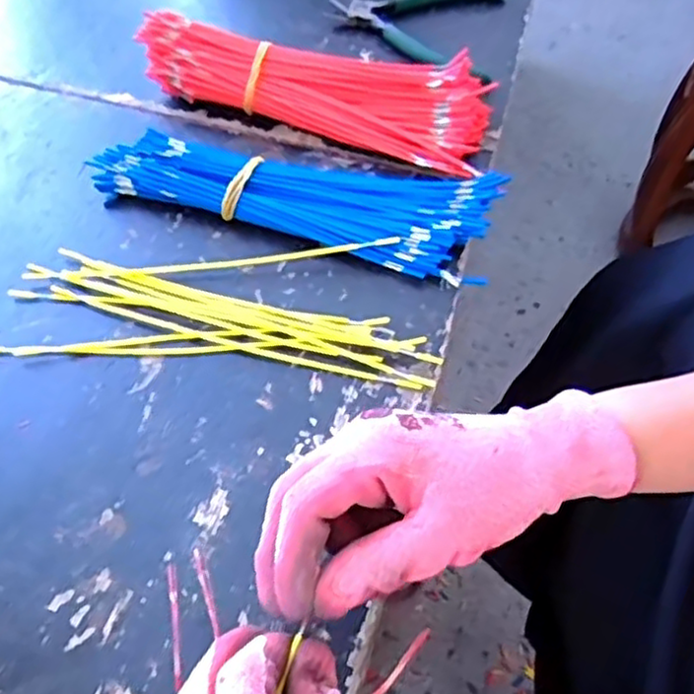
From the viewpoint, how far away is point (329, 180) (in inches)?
18.68

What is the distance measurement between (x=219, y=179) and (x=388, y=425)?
246 mm

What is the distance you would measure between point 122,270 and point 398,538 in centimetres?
26.2

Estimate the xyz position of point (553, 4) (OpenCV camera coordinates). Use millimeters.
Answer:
(433, -719, 1503)

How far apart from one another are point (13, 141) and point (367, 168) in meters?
0.25

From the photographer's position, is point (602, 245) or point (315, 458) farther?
point (602, 245)

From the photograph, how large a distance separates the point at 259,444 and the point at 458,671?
0.58 meters

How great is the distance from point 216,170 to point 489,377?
681mm

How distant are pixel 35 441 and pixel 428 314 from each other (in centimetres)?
23.2

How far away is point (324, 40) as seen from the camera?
587mm

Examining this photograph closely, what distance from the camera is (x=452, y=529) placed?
10.87 inches

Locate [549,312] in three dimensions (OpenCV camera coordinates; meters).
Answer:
(0.313, -0.054, 1.106)

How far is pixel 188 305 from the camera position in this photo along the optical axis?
1.417ft

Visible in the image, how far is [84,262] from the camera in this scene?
44.9 centimetres

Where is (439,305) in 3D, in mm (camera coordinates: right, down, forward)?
(56, -25, 434)

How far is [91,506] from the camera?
14.51 inches

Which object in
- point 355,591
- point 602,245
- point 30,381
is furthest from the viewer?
point 602,245

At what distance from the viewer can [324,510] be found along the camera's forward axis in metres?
0.28

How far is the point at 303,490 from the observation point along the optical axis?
0.28m

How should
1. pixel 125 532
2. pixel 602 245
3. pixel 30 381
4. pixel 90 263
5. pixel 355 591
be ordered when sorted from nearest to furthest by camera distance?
pixel 355 591 → pixel 125 532 → pixel 30 381 → pixel 90 263 → pixel 602 245

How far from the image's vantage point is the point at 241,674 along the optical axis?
9.89 inches

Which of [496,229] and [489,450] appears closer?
[489,450]
